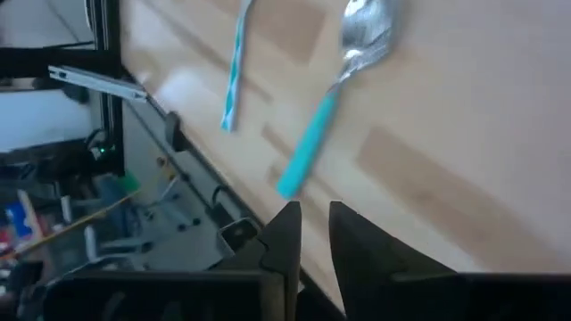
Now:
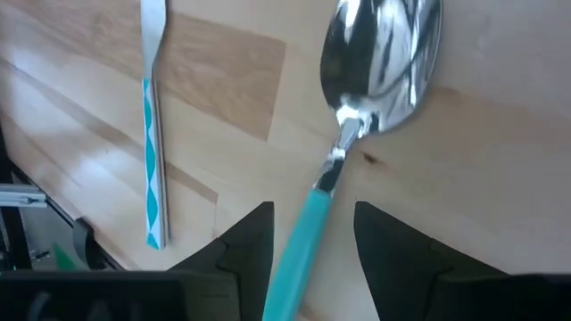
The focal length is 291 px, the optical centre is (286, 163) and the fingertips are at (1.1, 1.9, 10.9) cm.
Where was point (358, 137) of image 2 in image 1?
[356, 69]
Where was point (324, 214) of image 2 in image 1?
[329, 109]
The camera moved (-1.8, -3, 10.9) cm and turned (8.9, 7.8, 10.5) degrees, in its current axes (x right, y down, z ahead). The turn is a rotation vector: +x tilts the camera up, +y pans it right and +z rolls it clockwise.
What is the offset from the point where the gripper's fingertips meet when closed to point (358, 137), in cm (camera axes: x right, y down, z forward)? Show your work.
Same point in image 1: (356, 69)
Lens distortion: small
With the camera's turn undone = (356, 69) rotated by (-8.9, -7.8, -10.5) degrees = (300, 111)
Shift in x = 300 - 358 = -58 px
Pixels from centre = 300 - 286 = 14 px
Depth = (focal length × move right - pixels from centre × move ahead) / shift = (291 × (-1.8) - 14 × 10.9) / (-58) = (-523.8 - 152.6) / (-58) = -676.4 / (-58) = 11.7 cm
Right of the camera = (x - centre x) × depth / focal length = (358 - 286) × 11.7 / 291 = 2.9 cm
Down from the camera = (y - centre y) × depth / focal length = (137 - 163) × 11.7 / 291 = -1.0 cm
From the fingertips = (right, down, depth) - fingertips = (2.9, -1.0, 11.7) - (1.1, 1.9, 10.9) = (1.8, -2.9, 0.8) cm
Between the fingers? no
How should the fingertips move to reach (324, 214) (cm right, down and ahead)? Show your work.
Same point in image 1: (329, 109)
Lens distortion: small
With the camera's turn undone = (329, 109) rotated by (-8.9, -7.8, -10.5) degrees = (283, 152)
Shift in y = 152 - 214 = -62 px
Pixels from centre = 152 - 163 = -11 px
Depth = (focal length × move down - pixels from centre × move ahead) / shift = (291 × (-3) - (-11) × 10.9) / (-62) = (-873 - (-119.9)) / (-62) = -753.1 / (-62) = 12.1 cm
Right of the camera = (x - centre x) × depth / focal length = (324 - 286) × 12.1 / 291 = 1.6 cm
Down from the camera = (y - centre y) × depth / focal length = (214 - 163) × 12.1 / 291 = 2.1 cm
From the fingertips = (right, down, depth) - fingertips = (1.6, 2.1, 12.1) - (1.1, 1.9, 10.9) = (0.5, 0.2, 1.2) cm
Between the fingers? maybe
